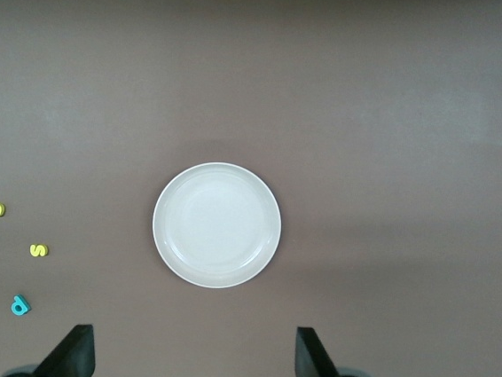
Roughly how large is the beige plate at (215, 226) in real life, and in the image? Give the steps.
Physical size ≈ 20.1 cm
Edge pixels: (152, 225), (281, 225)
Size in pixels = 281 − 152 = 129 px
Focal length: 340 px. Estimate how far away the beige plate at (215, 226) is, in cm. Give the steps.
Depth = focal length × physical size / size in pixels = 340 × 20.1 / 129 = 53.0 cm
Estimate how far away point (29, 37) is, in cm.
51.4
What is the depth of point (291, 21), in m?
0.51
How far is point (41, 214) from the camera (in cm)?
55.4
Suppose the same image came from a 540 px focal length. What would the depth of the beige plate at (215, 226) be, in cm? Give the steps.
Depth = focal length × physical size / size in pixels = 540 × 20.1 / 129 = 84.1 cm
